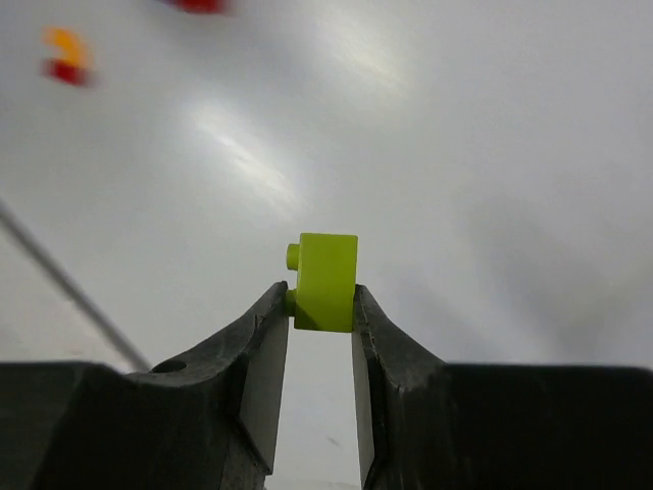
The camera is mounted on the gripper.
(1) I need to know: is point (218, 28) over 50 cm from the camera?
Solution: nope
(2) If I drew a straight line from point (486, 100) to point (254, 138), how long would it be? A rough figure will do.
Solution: 18 cm
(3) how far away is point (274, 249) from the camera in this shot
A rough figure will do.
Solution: 33 cm
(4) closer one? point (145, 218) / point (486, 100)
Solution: point (486, 100)
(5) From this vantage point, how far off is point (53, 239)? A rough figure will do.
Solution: 39 cm
